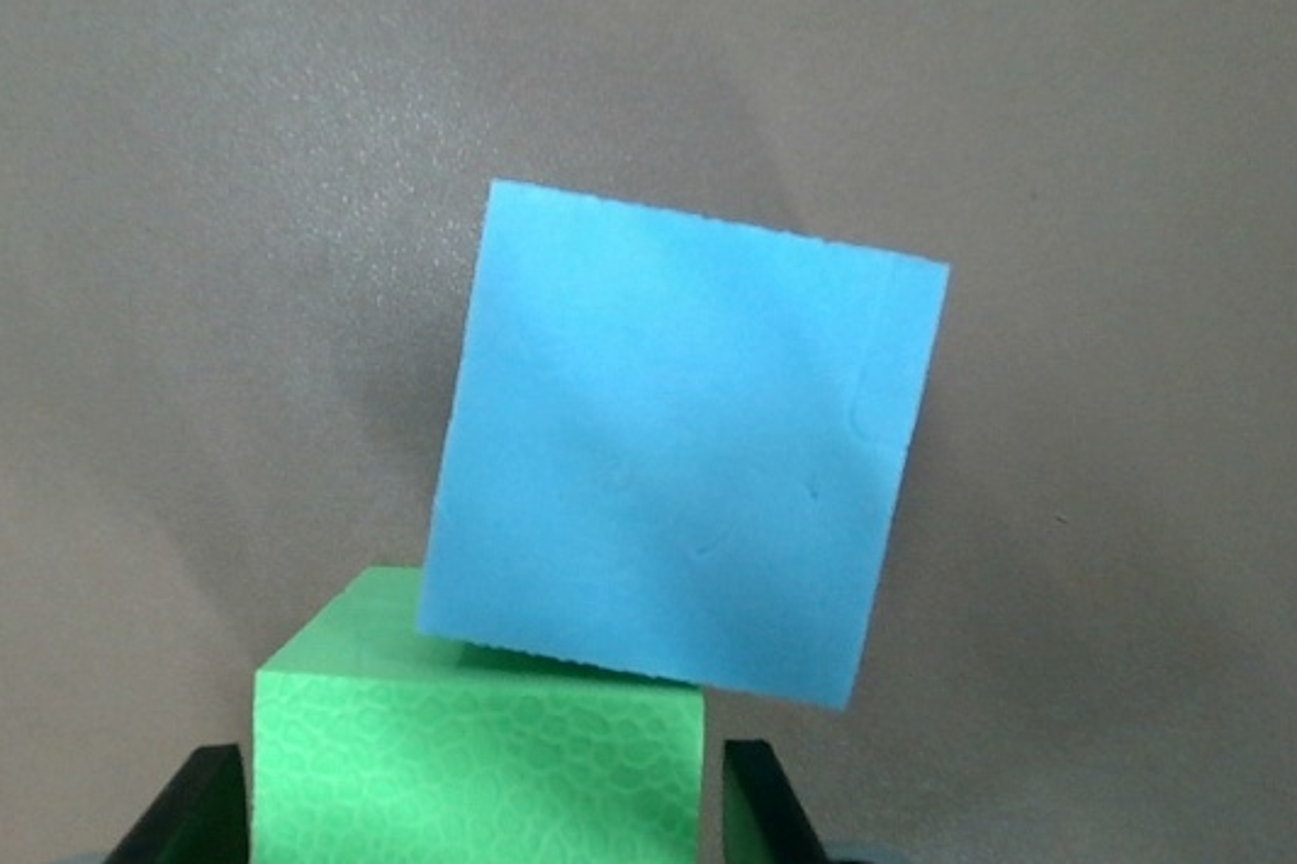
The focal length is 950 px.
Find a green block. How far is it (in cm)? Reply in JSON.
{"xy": [478, 814], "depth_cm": 12.5}
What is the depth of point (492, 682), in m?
0.12
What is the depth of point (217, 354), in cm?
18.3
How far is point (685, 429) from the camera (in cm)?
12.2
